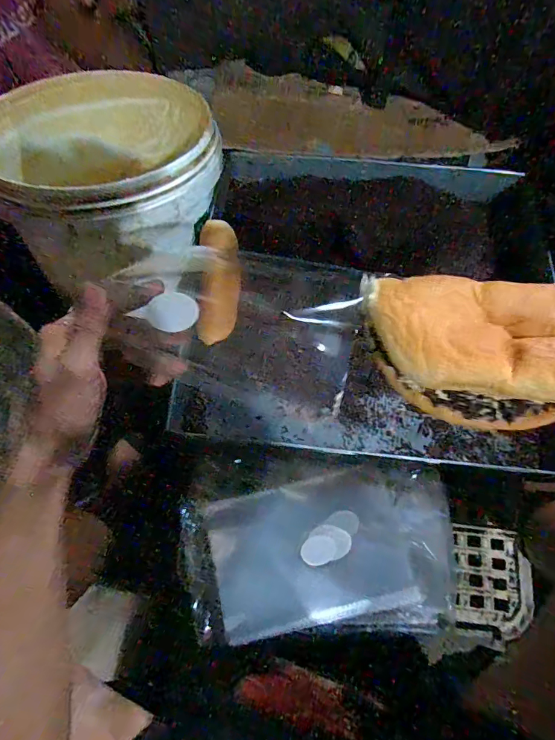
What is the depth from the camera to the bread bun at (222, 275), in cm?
54.3
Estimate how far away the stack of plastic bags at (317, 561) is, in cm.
48.4
